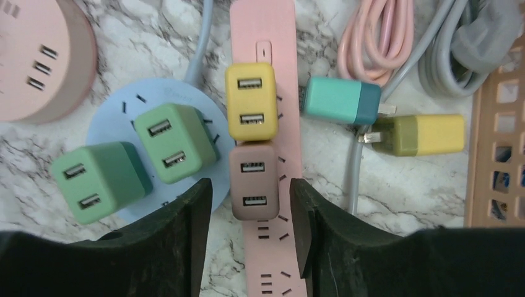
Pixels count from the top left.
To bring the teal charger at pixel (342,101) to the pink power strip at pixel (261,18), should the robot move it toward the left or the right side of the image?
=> left
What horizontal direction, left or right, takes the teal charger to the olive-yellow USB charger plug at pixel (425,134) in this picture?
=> right
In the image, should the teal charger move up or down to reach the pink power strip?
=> up
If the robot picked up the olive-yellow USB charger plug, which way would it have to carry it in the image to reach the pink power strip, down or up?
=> up
